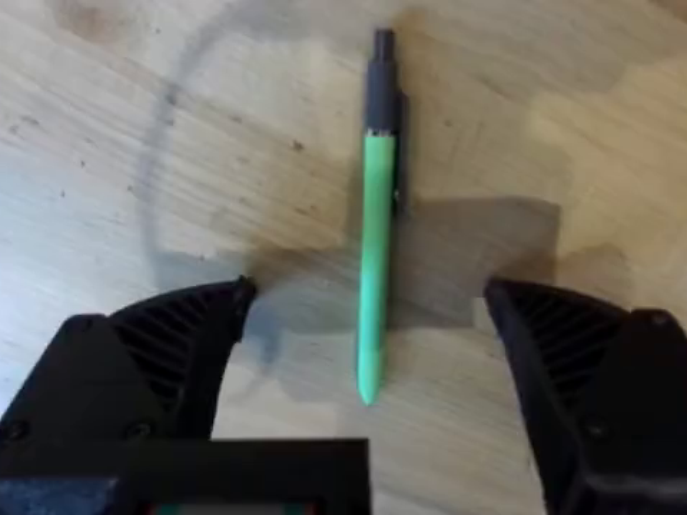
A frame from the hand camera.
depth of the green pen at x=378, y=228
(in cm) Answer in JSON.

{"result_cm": 18.1}

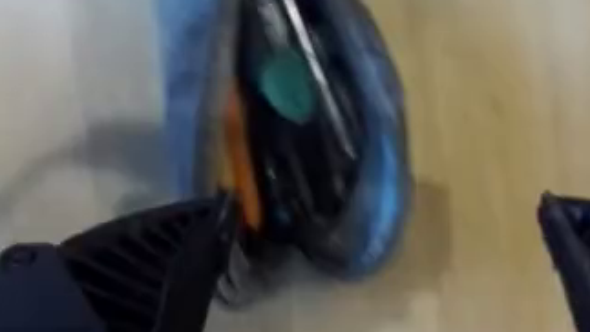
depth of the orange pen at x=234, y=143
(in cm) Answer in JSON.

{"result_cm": 35.3}

